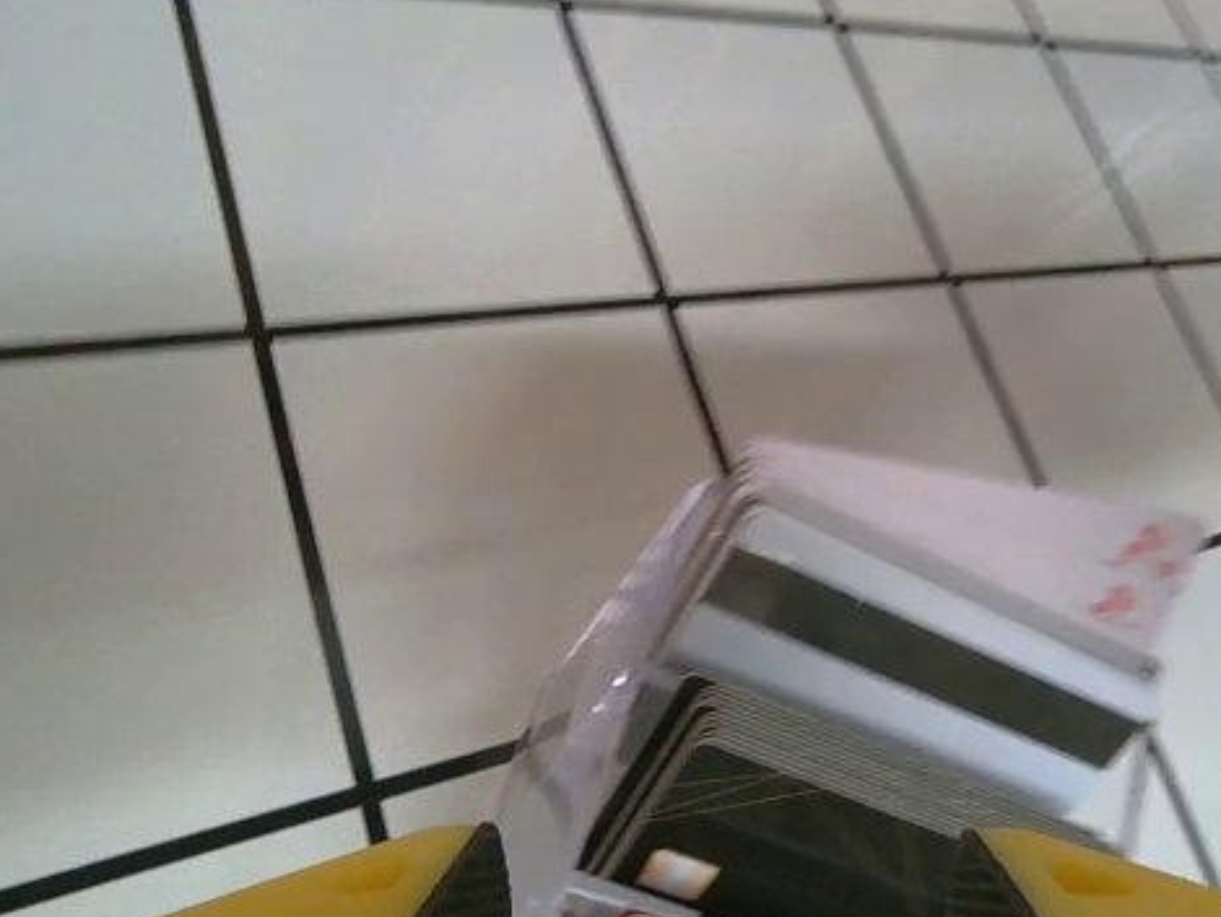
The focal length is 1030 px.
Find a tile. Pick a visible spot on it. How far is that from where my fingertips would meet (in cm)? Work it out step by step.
Where the fingertips would meet: pixel (730, 876), depth ≈ 9.4 cm
Tile: pixel (416, 157), depth ≈ 25.3 cm
Forward = object depth - fingertip depth = 25.3 - 9.4 = 15.9 cm
Right of the fingertips ≈ -7.5 cm
Down from the fingertips ≈ -11.9 cm
Straight-line distance = √(forward² + right² + down²) = √(15.9² + (-7.5)² + (-11.9)²) = 21.2 cm
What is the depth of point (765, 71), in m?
0.32
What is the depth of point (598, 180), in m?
0.27
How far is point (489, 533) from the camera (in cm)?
22.4
